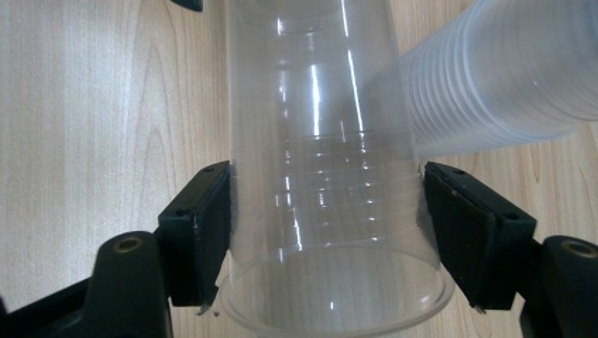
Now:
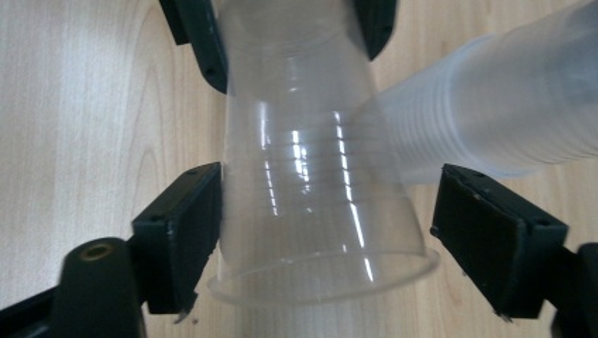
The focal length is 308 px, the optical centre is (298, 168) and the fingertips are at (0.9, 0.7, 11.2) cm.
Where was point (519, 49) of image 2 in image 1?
out of view
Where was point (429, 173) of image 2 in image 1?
[449, 144]
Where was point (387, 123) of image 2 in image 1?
[405, 92]
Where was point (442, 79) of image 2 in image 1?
[462, 36]
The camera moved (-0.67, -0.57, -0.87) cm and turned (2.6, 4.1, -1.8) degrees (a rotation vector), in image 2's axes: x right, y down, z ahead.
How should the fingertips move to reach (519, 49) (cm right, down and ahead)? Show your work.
Match in image 1: out of view, so can't triangulate
Estimated depth: about 11.6 cm
Right of the camera = (x - centre x) * depth / focal length = (519 - 298) * 11.6 / 308 = 8.3 cm
Down from the camera = (y - centre y) * depth / focal length = (49 - 168) * 11.6 / 308 = -4.5 cm
From the fingertips = (right, down, depth) - fingertips = (8.3, -4.5, 11.6) - (0.9, 0.7, 11.2) = (7.4, -5.2, 0.4) cm
Would closing now pinch that exact spot? no
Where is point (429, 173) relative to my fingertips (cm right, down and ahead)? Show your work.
Match in image 1: (449, 144)
Lens distortion: small
With the camera's turn undone = (449, 144) rotated by (-2.6, -4.1, 1.8) degrees = (423, 163)
Shift in y = 163 - 173 = -10 px
Pixels from centre = 163 - 168 = -5 px
Depth = (focal length * move down - pixels from centre * move ahead) / shift = (308 * (-0.57) - (-5) * (-0.87)) / (-10) = (-175.56 - 4.35) / (-10) = -179.91 / (-10) = 18.0 cm
Right of the camera = (x - centre x) * depth / focal length = (429 - 298) * 18.0 / 308 = 7.7 cm
Down from the camera = (y - centre y) * depth / focal length = (173 - 168) * 18.0 / 308 = 0.3 cm
From the fingertips = (right, down, depth) - fingertips = (7.7, 0.3, 18.0) - (0.9, 0.7, 11.2) = (6.8, -0.4, 6.8) cm
Would closing now pinch that exact spot? no
